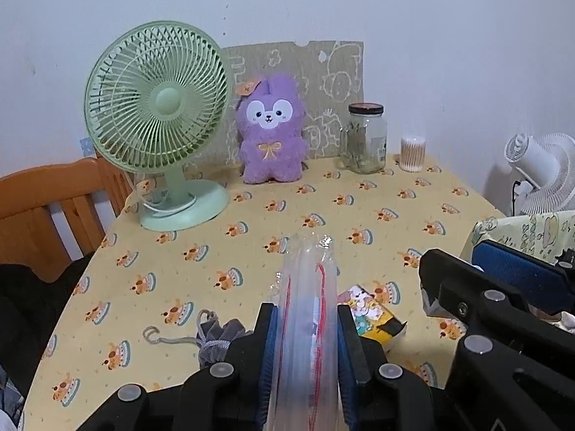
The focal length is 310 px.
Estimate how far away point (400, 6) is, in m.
0.532
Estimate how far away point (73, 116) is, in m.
0.528
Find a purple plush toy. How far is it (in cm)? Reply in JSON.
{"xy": [272, 131], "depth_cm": 55.8}
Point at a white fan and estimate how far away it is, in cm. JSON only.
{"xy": [551, 175], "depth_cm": 60.8}
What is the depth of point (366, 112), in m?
0.553
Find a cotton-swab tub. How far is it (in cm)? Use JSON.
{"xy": [412, 152], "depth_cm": 60.7}
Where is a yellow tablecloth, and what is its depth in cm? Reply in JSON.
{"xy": [248, 254], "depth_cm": 40.8}
